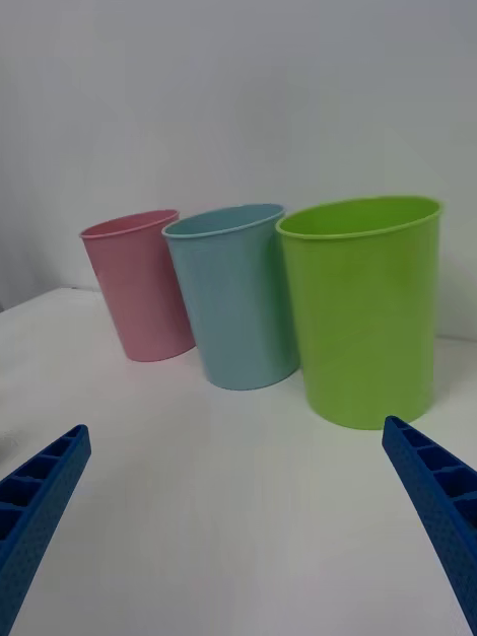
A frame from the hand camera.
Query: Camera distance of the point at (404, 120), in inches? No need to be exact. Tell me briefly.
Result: The point at (404, 120) has a depth from the camera of 18 in.
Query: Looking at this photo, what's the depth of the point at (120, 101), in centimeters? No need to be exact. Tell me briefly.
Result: The z-distance from the camera to the point at (120, 101) is 68 cm.
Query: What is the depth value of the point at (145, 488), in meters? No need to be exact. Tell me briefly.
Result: Along the camera's viewing axis, the point at (145, 488) is 0.42 m out.
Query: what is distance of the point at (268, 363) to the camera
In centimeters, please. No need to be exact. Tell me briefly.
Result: From where the picture was taken, the point at (268, 363) is about 53 cm away.
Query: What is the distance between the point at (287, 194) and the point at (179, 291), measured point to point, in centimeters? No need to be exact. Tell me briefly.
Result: distance from the point at (287, 194) to the point at (179, 291) is roughly 22 cm
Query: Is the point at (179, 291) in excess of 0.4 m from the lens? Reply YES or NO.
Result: YES.
